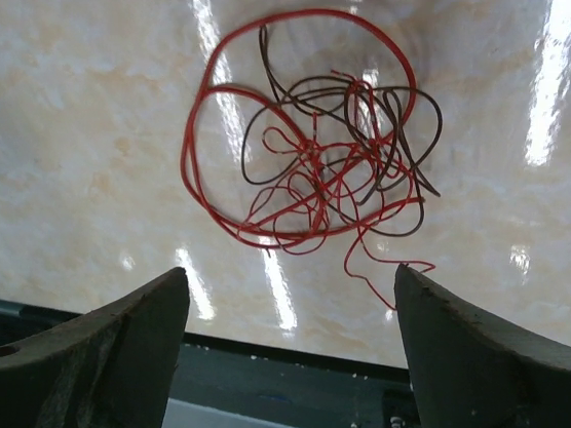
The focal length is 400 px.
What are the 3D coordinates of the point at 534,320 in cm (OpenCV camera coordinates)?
(16.9, 7.2, 26.2)

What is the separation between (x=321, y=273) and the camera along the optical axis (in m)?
0.30

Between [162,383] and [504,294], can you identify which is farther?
[504,294]

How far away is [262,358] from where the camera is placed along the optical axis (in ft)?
1.30

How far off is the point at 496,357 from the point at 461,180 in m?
0.17

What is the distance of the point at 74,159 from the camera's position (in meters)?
0.32

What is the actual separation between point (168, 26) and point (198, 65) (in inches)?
1.00

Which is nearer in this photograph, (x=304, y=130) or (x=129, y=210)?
(x=304, y=130)

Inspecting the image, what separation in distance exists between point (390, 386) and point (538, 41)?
293mm

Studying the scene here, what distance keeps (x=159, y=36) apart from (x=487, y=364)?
23.4 cm

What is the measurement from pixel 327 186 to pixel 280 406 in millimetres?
290

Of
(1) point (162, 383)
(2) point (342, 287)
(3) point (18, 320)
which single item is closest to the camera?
(1) point (162, 383)

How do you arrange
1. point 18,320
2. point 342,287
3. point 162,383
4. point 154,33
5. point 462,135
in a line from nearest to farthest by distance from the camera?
1. point 162,383
2. point 462,135
3. point 154,33
4. point 342,287
5. point 18,320

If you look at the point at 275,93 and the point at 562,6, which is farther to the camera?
the point at 275,93

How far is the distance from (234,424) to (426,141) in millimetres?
437

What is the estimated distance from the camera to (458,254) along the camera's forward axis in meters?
0.25

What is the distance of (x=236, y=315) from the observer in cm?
37.0

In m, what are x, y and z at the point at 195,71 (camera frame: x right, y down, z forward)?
(-0.053, -0.084, 0.240)

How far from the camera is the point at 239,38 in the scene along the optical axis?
0.720 ft

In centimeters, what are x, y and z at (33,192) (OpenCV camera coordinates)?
(-22.2, -1.9, 36.2)

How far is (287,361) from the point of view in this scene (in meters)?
0.39

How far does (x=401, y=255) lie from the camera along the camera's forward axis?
26.8 cm

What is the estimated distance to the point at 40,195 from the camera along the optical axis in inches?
14.25
